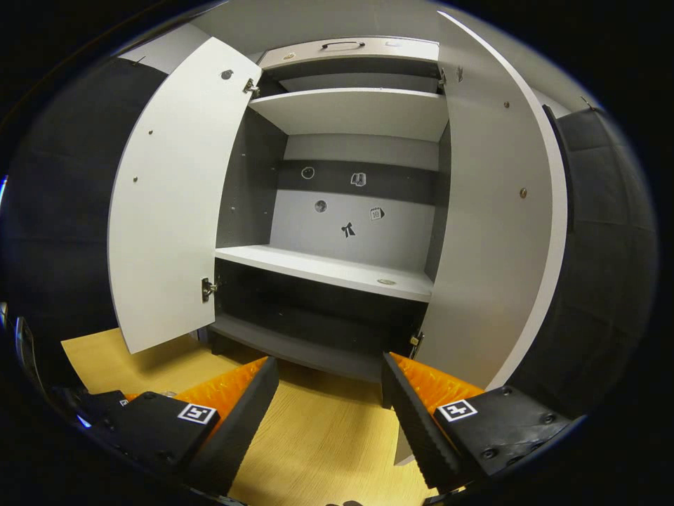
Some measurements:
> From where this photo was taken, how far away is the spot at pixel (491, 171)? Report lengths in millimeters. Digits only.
179
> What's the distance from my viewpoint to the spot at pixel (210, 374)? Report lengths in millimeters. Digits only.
443
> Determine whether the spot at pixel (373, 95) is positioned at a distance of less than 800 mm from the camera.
Yes.
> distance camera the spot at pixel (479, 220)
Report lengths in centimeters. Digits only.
21.8
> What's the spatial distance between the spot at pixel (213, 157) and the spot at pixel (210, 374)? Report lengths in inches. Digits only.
23.9
